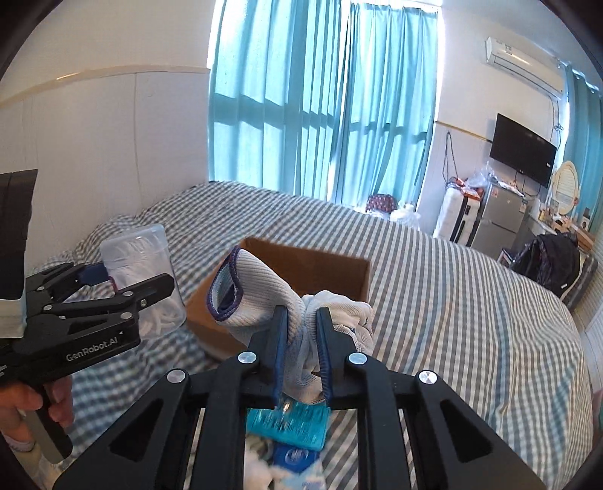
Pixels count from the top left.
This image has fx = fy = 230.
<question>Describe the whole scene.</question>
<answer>A bedroom is seen from behind a black gripper holding a light-coloured cloth over a bed, near a brown box and a teal packet. At the left, a hand works a second gripper that holds a clear plastic container. Blue-green curtains, a wall-mounted screen, an air conditioner and an oval mirror are in the background.</answer>
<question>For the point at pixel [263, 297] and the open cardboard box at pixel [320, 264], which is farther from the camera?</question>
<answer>the open cardboard box</answer>
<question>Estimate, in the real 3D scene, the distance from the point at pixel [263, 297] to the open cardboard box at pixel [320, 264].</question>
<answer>26.3 centimetres</answer>
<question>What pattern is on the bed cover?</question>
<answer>It has a small checked pattern.</answer>
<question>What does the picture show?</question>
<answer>Black gripper jaws hold a pale cloth in front of an open brown box on a bed, with another gripper holding a clear container at the left.</answer>
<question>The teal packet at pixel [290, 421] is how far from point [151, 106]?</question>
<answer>88.8 centimetres</answer>
